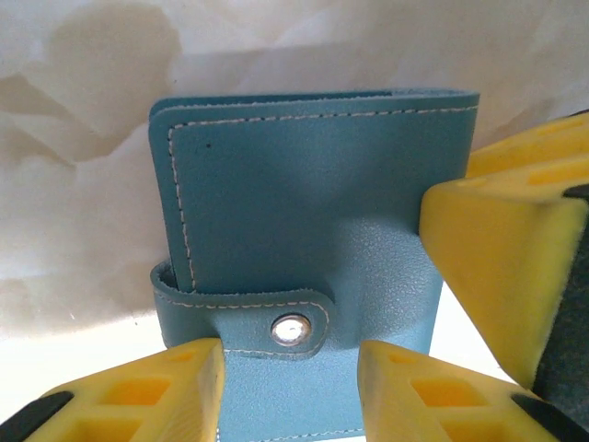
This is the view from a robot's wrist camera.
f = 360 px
The teal card holder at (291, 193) sits 4.3 cm from the gripper's fingertips.
